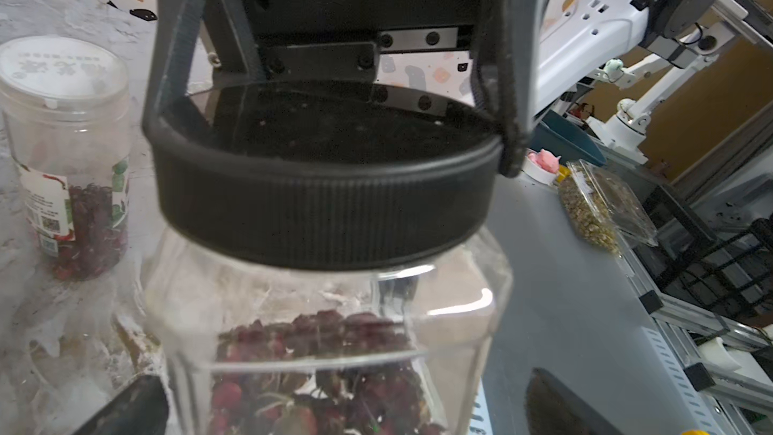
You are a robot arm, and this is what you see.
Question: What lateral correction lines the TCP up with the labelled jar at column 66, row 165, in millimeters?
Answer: 172 mm left

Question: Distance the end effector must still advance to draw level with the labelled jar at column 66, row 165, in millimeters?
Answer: 141 mm

